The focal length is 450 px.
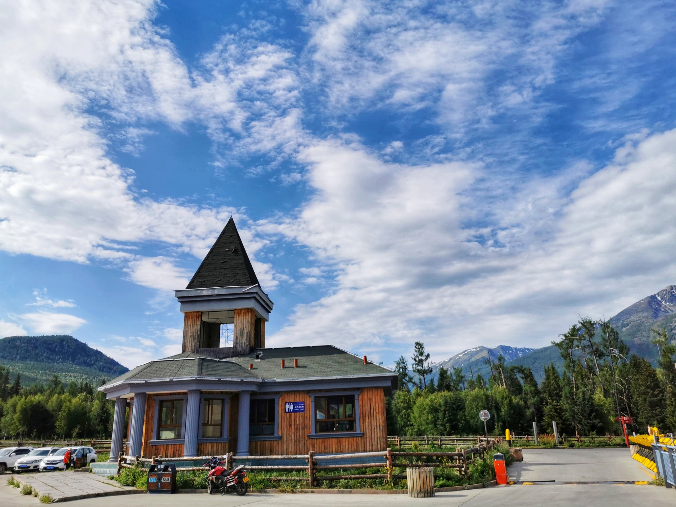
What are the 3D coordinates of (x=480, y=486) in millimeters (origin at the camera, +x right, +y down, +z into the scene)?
(5120, 8384, 16359)

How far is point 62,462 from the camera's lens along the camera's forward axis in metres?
25.7

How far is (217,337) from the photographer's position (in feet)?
93.0

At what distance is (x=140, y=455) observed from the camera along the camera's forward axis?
64.1 ft

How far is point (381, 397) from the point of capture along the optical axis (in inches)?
835

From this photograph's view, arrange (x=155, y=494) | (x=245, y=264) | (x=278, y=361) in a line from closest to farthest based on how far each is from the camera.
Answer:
(x=155, y=494)
(x=278, y=361)
(x=245, y=264)

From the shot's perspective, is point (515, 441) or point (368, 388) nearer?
point (368, 388)

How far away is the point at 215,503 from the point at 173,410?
8.14 m

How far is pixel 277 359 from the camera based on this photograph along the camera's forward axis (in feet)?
79.5

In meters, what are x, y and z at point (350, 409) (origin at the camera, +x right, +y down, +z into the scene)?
(0.58, 7.35, 21.34)

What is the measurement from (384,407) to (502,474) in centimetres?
576

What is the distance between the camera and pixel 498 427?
5662 centimetres

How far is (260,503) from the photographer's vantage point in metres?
13.3

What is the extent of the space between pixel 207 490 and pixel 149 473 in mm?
2132

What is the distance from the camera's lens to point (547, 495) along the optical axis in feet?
45.2

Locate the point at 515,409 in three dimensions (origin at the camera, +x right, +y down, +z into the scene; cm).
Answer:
(2371, 2083, 6056)

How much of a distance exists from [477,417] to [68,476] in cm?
4709

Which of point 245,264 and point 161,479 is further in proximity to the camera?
point 245,264

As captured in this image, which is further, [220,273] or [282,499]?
[220,273]

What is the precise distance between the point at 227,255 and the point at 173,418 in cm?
1123

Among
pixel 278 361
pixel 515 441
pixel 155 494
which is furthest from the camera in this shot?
pixel 515 441

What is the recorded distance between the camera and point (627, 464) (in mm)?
23766

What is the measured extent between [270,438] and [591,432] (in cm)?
4376
